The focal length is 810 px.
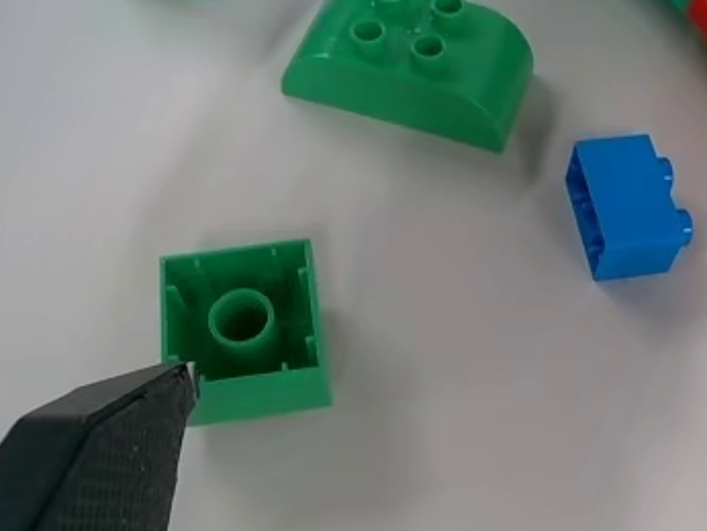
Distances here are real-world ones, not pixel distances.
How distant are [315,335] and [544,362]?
57 millimetres

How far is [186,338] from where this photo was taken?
0.173 metres

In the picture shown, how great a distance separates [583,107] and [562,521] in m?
0.115

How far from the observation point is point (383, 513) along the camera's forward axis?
0.548ft

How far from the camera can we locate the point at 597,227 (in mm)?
189

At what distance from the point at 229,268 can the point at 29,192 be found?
0.076m

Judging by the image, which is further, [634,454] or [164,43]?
[164,43]

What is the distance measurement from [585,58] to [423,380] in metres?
0.110

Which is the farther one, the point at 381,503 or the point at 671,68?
the point at 671,68

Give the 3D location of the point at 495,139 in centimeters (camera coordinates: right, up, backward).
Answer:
(3.7, 3.2, -20.8)

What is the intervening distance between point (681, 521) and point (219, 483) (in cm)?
9.8

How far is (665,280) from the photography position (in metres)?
0.190

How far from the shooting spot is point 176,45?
245 millimetres

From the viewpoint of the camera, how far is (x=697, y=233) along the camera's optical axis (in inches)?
7.74

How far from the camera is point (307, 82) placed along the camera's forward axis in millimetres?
221

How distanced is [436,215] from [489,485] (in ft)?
0.234

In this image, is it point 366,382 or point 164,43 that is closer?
point 366,382

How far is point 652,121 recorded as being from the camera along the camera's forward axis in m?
0.216

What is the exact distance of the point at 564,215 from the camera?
0.665 ft

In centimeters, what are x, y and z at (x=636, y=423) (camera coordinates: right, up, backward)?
(6.3, -3.5, -17.2)

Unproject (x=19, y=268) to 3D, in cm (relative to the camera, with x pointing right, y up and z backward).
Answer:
(-8.2, -0.1, -20.7)
